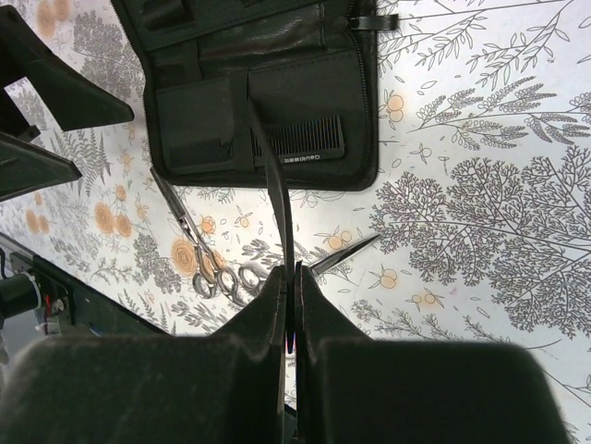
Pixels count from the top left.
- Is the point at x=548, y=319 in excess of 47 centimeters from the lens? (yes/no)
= no
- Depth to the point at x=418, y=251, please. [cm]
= 24.1
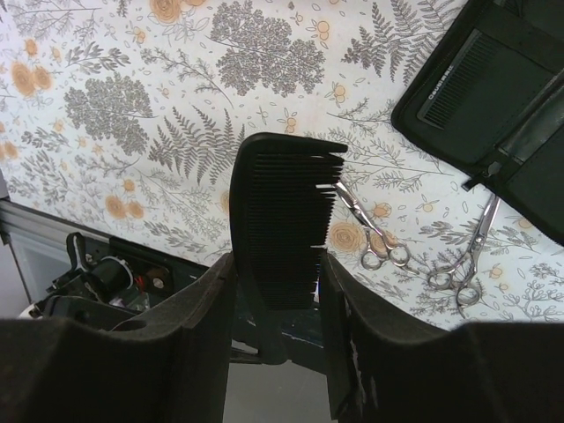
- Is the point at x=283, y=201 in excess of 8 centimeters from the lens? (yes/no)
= yes
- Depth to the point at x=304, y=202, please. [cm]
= 12.6
